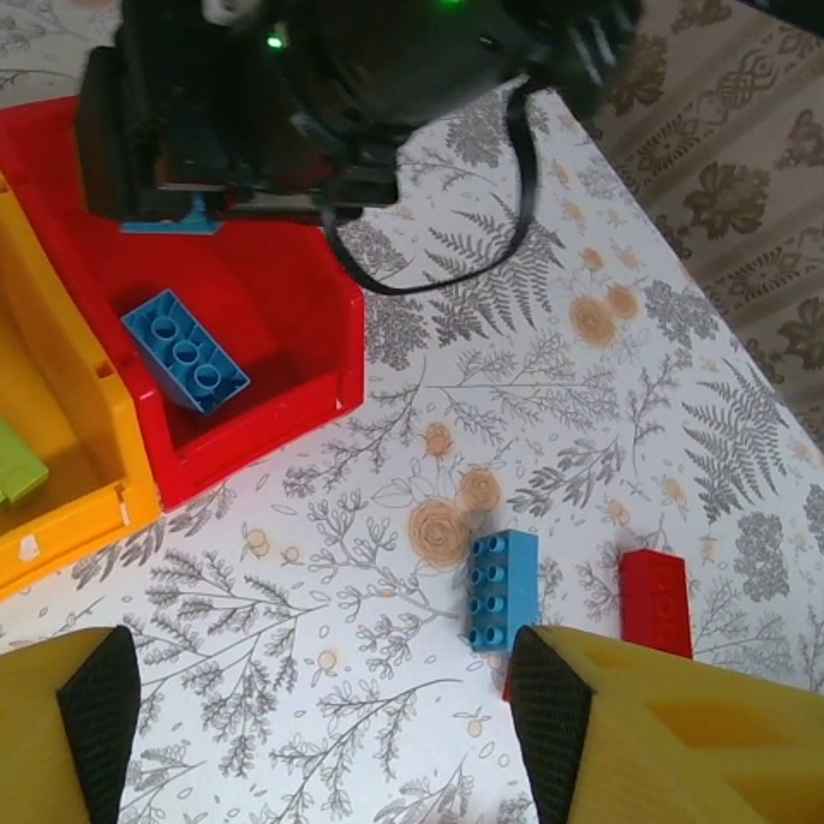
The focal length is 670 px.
Keeping the gripper fixed, to line up with it the blue lego near <502, 589> would have to be pushed in this view to the left.
Horizontally, the gripper falls on this side of the yellow-orange container near <0, 550> in the photo: right
